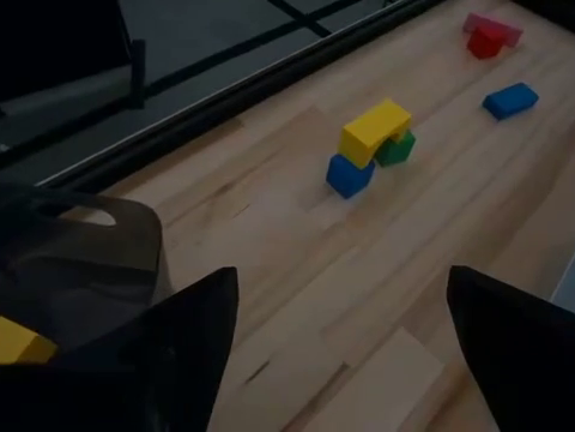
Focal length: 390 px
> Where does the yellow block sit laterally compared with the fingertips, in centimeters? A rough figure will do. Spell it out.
left: nineteen centimetres
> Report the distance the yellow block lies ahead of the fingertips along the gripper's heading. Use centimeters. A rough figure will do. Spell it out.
nine centimetres
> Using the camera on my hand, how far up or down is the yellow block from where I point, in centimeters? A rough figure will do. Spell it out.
down: nine centimetres
